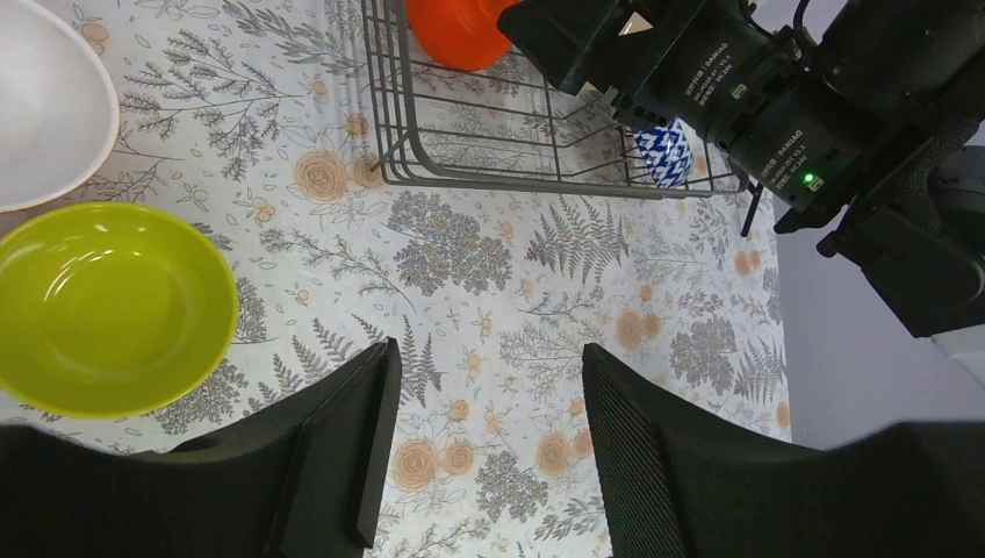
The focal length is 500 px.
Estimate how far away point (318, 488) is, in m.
0.082
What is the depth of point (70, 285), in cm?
27.9
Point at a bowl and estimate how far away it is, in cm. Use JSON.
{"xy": [117, 287], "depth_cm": 29.2}
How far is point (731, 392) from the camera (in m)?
0.678
